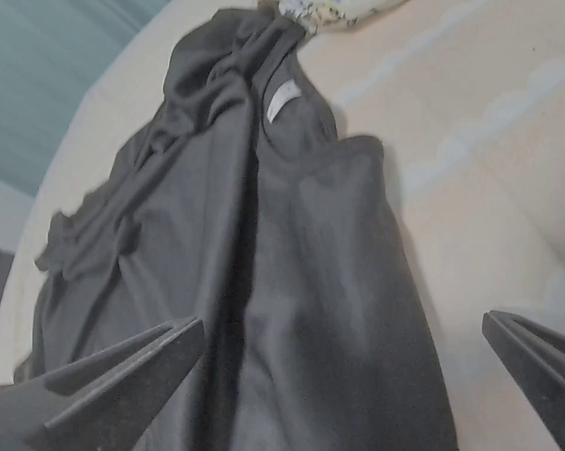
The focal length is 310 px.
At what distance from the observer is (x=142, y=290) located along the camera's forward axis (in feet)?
0.741

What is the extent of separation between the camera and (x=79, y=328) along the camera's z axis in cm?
28.2

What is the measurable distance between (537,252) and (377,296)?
62 mm

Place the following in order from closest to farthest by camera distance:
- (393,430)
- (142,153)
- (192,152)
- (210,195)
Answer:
1. (393,430)
2. (210,195)
3. (192,152)
4. (142,153)

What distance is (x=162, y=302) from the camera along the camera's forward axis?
0.665 feet

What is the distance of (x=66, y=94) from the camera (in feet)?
5.054

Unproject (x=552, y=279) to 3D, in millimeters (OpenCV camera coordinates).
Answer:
(91, 23, 82)

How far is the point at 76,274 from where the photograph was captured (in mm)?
334

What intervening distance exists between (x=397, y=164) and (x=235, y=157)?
11.2 centimetres

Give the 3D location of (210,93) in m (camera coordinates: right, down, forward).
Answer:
(-0.065, -0.111, 0.249)

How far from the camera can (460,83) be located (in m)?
0.127

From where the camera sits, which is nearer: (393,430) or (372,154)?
(393,430)

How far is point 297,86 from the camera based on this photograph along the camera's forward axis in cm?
19.8

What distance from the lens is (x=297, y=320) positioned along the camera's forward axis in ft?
0.443

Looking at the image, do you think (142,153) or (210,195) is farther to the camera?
(142,153)

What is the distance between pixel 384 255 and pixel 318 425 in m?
0.071

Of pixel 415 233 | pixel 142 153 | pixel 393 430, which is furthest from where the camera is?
pixel 142 153

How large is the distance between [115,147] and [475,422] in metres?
0.519

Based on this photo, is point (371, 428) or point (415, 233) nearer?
point (371, 428)

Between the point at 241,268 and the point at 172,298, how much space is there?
0.062 meters

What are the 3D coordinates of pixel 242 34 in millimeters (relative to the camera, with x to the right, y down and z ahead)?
(-43, -176, 254)

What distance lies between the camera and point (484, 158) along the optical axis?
11.0cm

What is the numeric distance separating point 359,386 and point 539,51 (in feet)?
0.567
